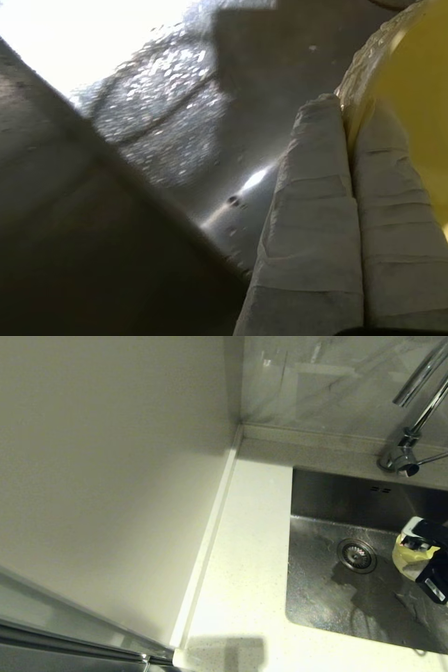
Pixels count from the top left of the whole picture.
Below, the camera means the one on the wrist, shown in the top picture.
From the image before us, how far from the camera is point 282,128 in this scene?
1.174 ft

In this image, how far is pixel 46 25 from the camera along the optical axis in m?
0.314

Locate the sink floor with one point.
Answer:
(151, 89)

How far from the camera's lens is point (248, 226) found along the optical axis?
1.243ft

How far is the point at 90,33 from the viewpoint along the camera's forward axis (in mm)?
318

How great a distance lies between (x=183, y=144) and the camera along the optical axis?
36.2cm

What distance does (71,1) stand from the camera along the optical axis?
306 mm

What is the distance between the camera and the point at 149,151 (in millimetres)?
361

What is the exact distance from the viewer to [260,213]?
375 mm
